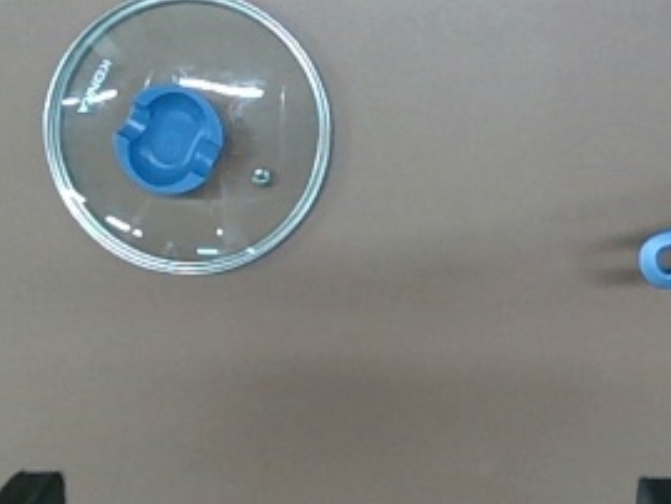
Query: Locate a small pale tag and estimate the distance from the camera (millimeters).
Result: I'd need a view that shows the small pale tag, and this one doesn't.
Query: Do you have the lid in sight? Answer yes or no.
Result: yes
